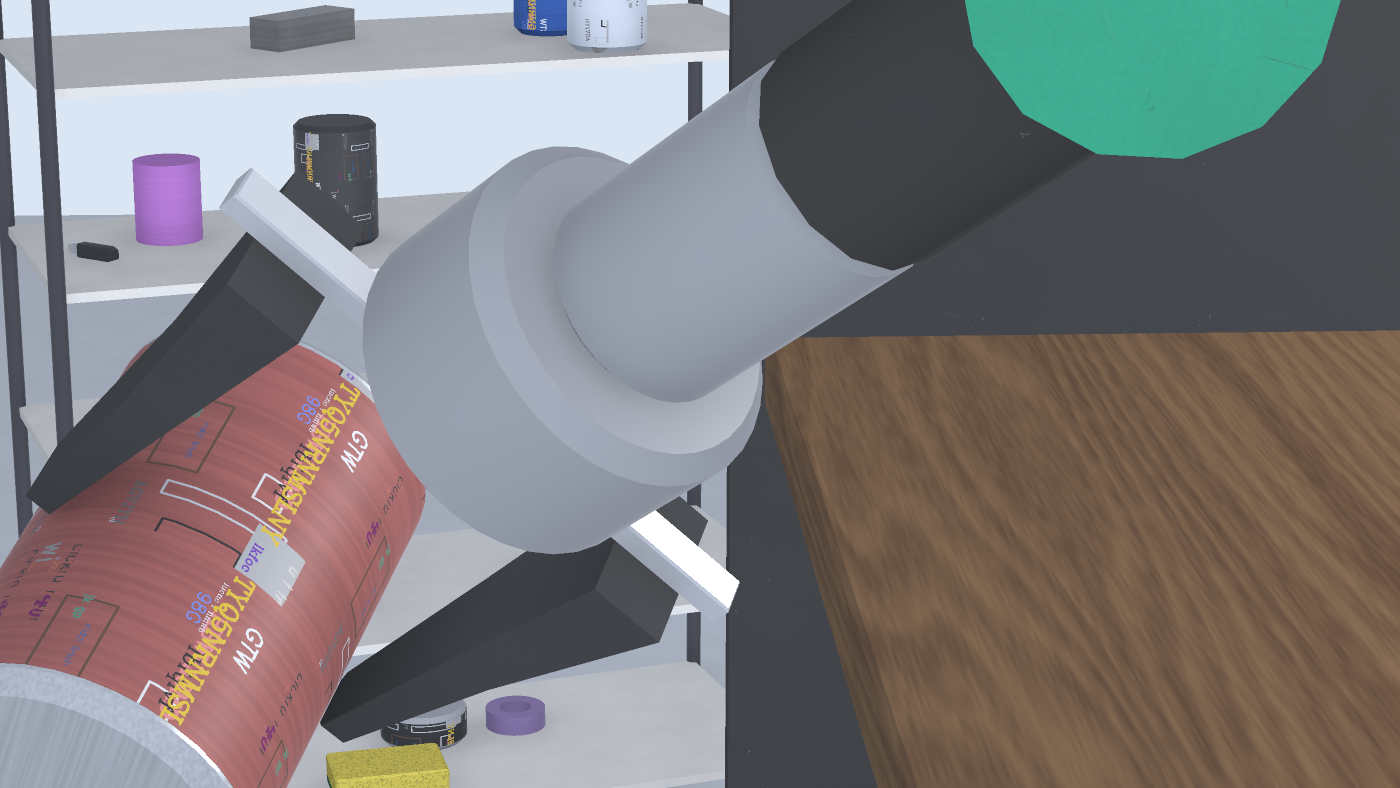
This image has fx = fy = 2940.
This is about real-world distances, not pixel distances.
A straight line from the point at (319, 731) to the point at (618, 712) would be thirty centimetres long.
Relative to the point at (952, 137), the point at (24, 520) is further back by two hundred thirty-five centimetres.
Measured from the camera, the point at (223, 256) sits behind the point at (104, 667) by two hundred four centimetres.
